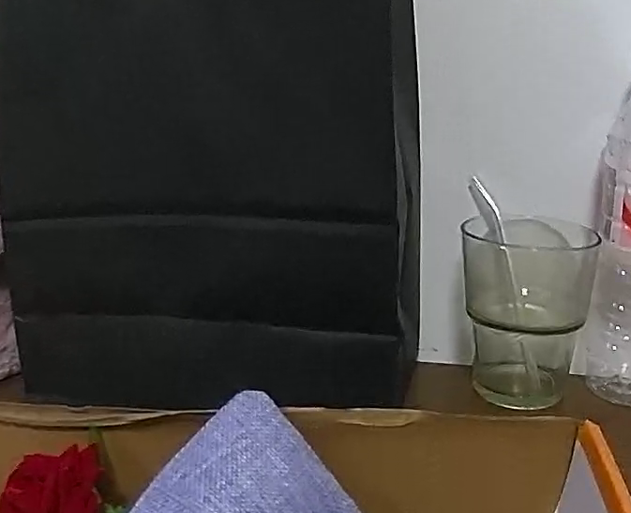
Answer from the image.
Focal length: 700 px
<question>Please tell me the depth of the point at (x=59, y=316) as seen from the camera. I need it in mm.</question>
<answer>428 millimeters</answer>
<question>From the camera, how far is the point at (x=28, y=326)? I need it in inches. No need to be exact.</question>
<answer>17 inches</answer>
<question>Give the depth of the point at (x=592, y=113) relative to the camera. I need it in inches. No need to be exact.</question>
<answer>17 inches</answer>
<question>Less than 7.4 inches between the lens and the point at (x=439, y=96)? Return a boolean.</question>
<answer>false</answer>
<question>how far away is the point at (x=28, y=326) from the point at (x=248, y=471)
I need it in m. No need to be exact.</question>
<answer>0.25 meters</answer>
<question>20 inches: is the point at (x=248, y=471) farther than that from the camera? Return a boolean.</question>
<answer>false</answer>
